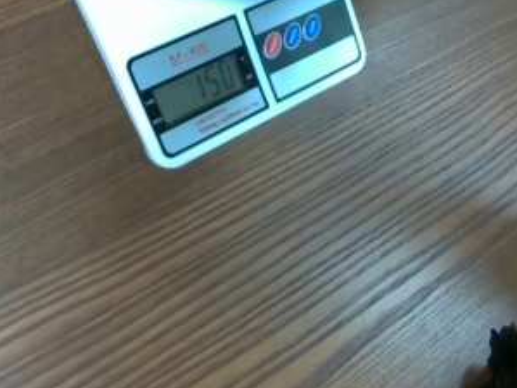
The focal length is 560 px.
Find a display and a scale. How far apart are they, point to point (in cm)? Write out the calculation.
Display: pixel (196, 92), depth ≈ 29.9 cm
Scale: pixel (222, 51), depth ≈ 30.3 cm
Difference in the image plane ≈ 2.7 cm
Depth difference = 30.3 − 29.9 = 0.4 cm
Distance = √(difference in the image plane² + depth difference²) = √(2.7² + 0.4²) = 2.7 cm
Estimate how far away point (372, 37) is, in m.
0.370
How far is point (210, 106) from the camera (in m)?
0.303
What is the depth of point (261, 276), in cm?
33.3
